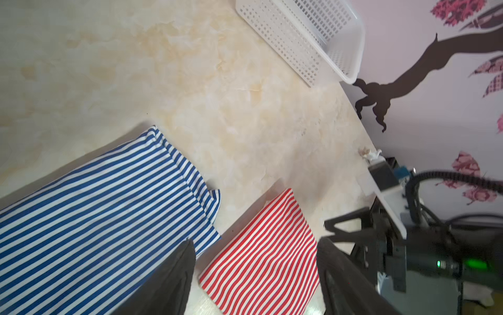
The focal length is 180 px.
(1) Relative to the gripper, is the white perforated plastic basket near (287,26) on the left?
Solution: no
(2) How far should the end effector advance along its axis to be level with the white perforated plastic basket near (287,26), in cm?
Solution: 40.0 cm
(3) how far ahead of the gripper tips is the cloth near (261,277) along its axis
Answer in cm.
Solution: 11.0 cm
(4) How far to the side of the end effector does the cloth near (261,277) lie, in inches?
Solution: right: 0.6 in
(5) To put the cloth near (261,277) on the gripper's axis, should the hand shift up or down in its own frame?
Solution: down
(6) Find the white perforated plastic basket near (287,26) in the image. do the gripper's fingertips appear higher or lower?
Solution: lower
